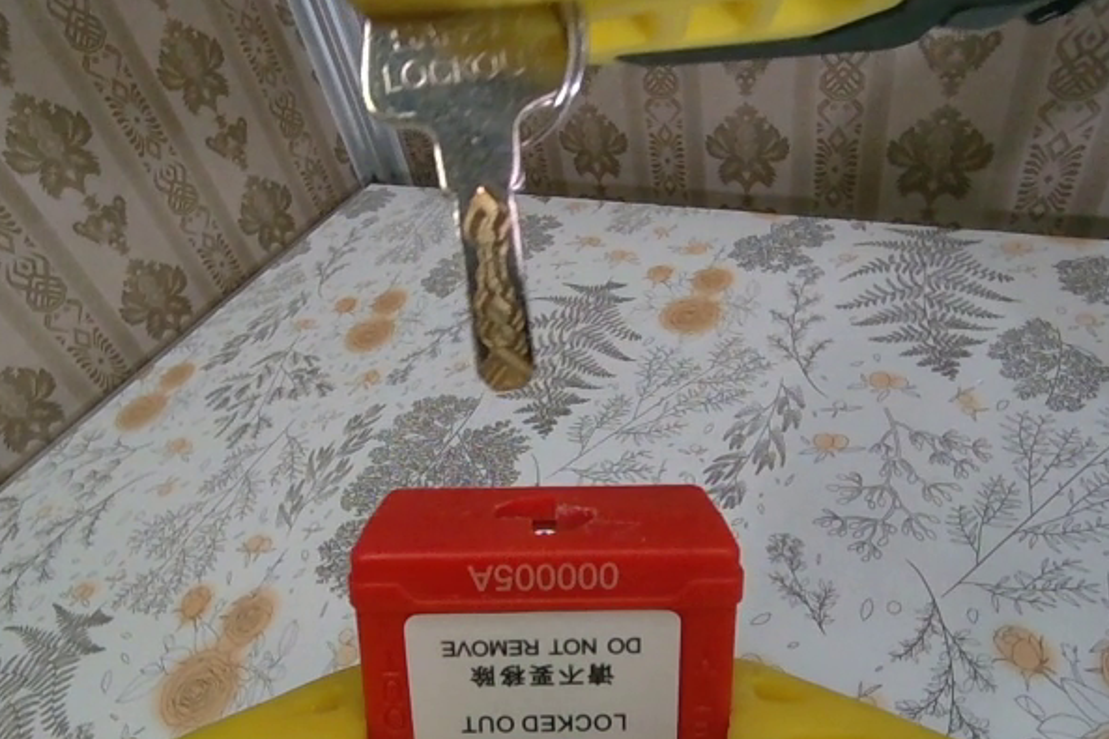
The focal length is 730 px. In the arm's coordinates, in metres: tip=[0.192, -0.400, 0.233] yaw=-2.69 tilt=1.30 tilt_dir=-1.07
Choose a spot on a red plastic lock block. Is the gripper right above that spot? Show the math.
Red plastic lock block: pixel (545, 623)
Where the gripper would land: (545, 701)
Gap right in the image ~ 0.005 m
Gap up in the image ~ -0.005 m (measured parallel to the ground, though from here the point appears above the landing spot)
Image right, in the arm's axes = (cos(yaw), sin(yaw)) = (cos(-2.69), sin(-2.69)) = (-0.900, -0.436)
Image up, in the arm's axes = (-sin(yaw), cos(yaw)) = (0.436, -0.900)
Move = gap right * image right + gap up * image up = 0.005 * (-0.900, -0.436) + (-0.005) * (0.436, -0.900) = (-0.007, 0.002) m
New position = tip + move = (0.192, -0.400) + (-0.007, 0.002) = (0.185, -0.398) m
Distance to move = sqrt((-0.007)**2 + 0.002**2) = 0.007 m
Lined up (within 0.02 m)? 0.007 < 0.02, so yes
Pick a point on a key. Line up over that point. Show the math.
Key: pixel (489, 210)
Where the gripper would land: (545, 701)
Gap right in the image ~ 0.005 m (measured parallel to the ground, though from here the point appears left of the landing spot)
Gap up in the image ~ 0.032 m
Image right, in the arm's axes = (cos(yaw), sin(yaw)) = (cos(-2.69), sin(-2.69)) = (-0.900, -0.436)
Image up, in the arm's axes = (-sin(yaw), cos(yaw)) = (0.436, -0.900)
Move = gap right * image right + gap up * image up = 0.005 * (-0.900, -0.436) + 0.032 * (0.436, -0.900) = (0.009, -0.031) m
New position = tip + move = (0.192, -0.400) + (0.009, -0.031) = (0.201, -0.431) m
Distance to move = sqrt(0.009**2 + (-0.031)**2) = 0.032 m
Lined up before the move (within 0.02 m)? 0.032 >= 0.02, so no
